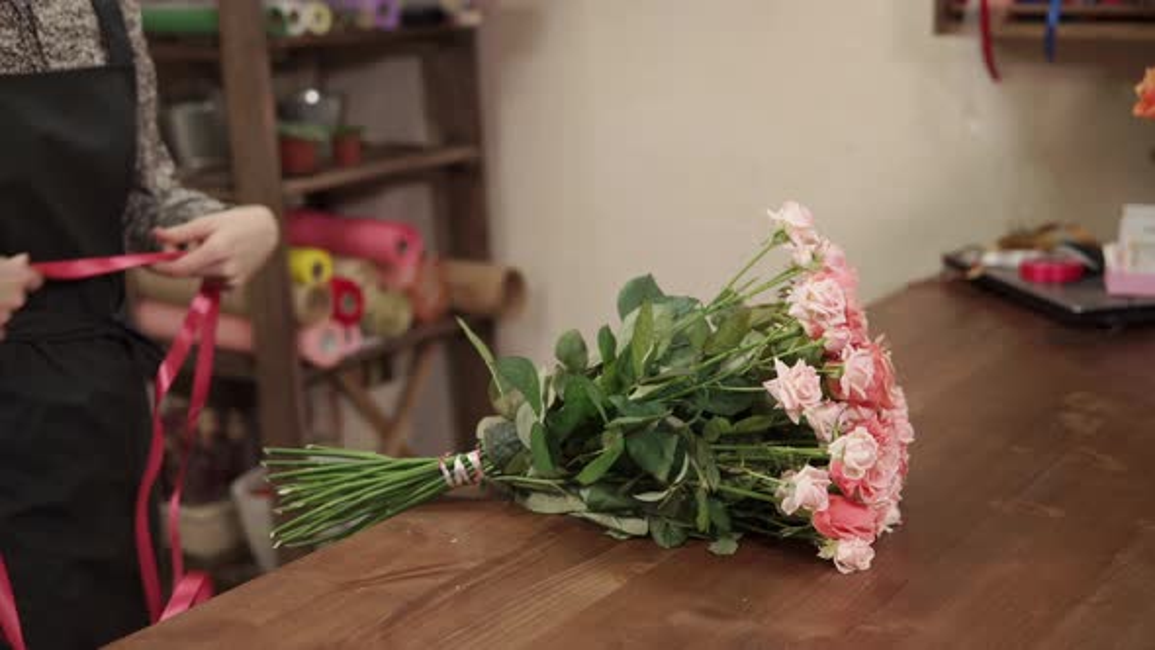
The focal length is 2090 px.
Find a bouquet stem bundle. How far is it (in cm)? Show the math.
Pixel: (670, 421)
Opposite edges: (282, 492), (893, 380)
Apparent span = sqrt((893 - 282)^2 + (492 - 380)^2) = 621 px
Real span ≈ 54.0 cm
Depth = focal length * real span / apparent span = 2090 * 54.0 / 621 = 181.7 cm
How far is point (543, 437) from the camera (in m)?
1.82
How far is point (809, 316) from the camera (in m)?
1.79
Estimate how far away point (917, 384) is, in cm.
223.1
